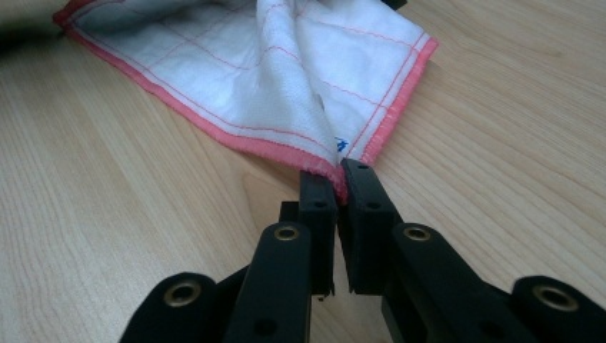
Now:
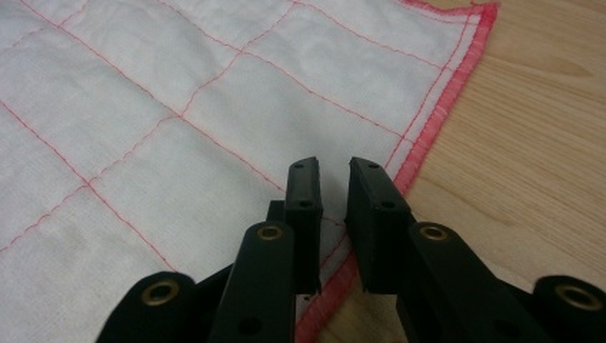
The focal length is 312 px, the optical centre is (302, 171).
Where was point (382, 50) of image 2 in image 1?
[537, 88]
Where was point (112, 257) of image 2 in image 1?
hidden
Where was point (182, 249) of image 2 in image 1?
[402, 197]
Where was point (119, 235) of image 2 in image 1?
hidden
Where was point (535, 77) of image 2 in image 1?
out of view
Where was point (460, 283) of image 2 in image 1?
on the gripper
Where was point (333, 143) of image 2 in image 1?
[506, 147]
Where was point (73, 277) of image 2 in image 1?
hidden
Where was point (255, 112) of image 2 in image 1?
[442, 116]
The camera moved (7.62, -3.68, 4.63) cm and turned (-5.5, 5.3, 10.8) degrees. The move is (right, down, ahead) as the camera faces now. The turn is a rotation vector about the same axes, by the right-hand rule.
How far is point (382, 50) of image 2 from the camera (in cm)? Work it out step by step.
Same point in image 1: (537, 88)
Lens distortion: small
Without the rotation = (537, 88) rotated by (5.5, -5.3, -10.8) degrees = (481, 22)
Disparity in x = 481 - 382 = 99 px
Pixels from centre = 481 - 302 = 179 px
Depth = (focal length * move right - pixels from centre * move ahead) / disparity = (312 * 7.62 - 179 * 4.63) / 99 = (2377.44 - 828.77) / 99 = 1548.67 / 99 = 15.6 cm
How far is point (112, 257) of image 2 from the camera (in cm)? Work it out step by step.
Same point in image 1: hidden, so can't triangulate
Depth by eye ~ 10.6 cm
